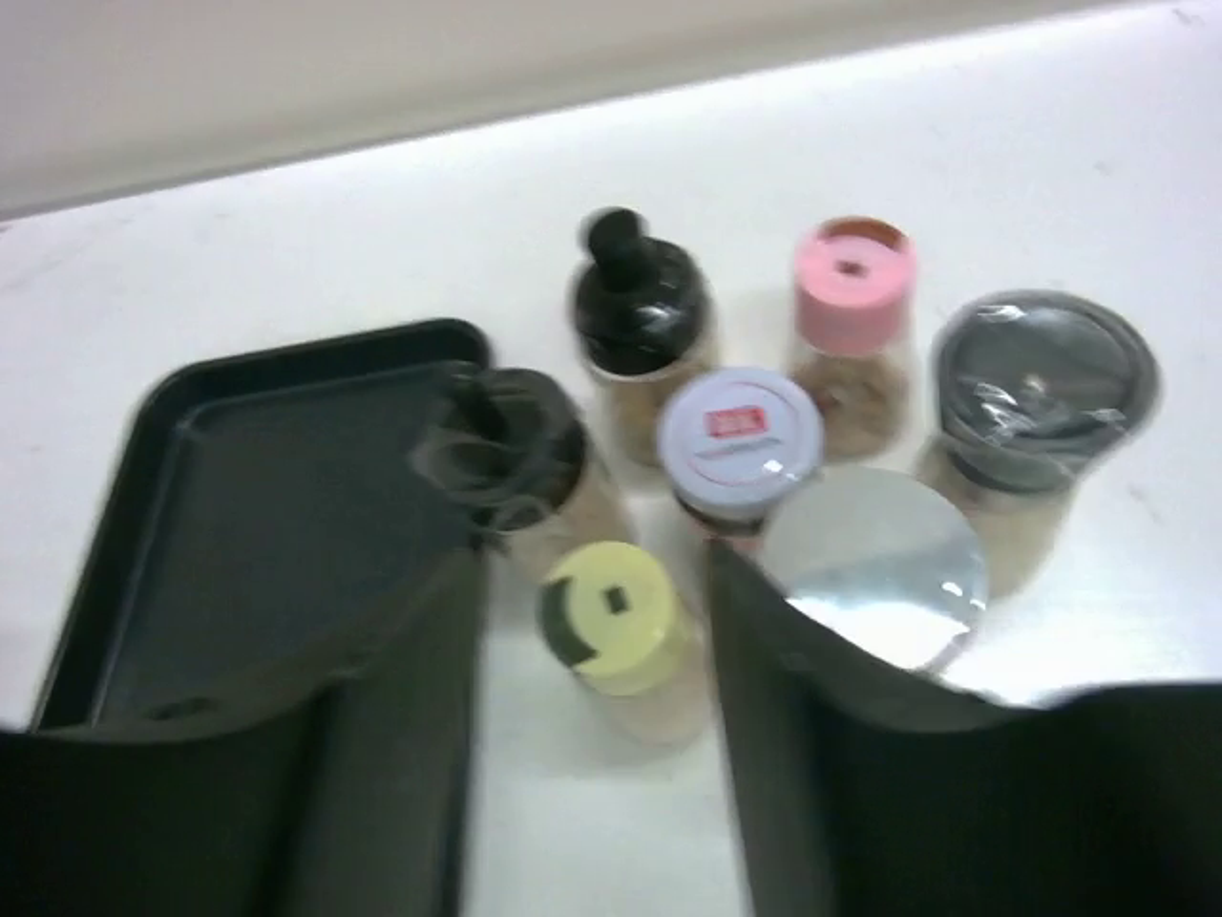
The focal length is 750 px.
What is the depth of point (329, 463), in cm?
44.4
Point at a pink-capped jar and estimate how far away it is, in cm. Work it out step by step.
Pixel: (854, 266)
Endpoints: (796, 336), (908, 340)
Apparent size = √((908 - 796)² + (340 - 336)²) = 112 px
True size ≈ 4.6 cm
Depth = focal length · true size / apparent size = 750 · 4.6 / 112 = 30.8 cm
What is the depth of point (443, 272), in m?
0.501
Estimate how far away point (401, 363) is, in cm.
46.4
